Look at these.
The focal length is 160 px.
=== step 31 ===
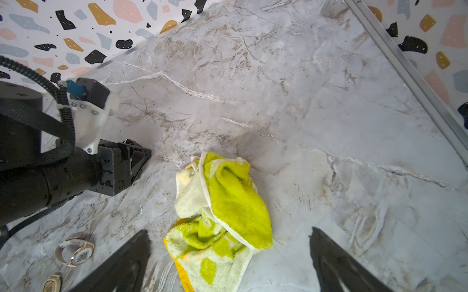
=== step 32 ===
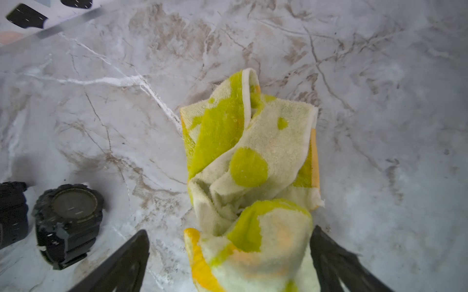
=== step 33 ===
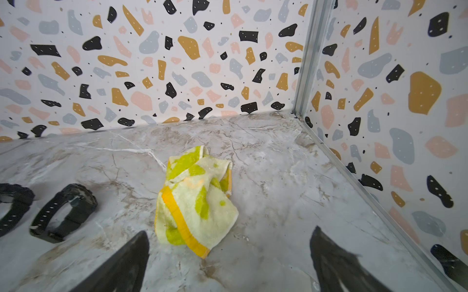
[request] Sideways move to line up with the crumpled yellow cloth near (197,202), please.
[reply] 4.7 cm left, more or less.
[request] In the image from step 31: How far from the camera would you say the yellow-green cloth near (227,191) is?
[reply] About 21.8 cm.
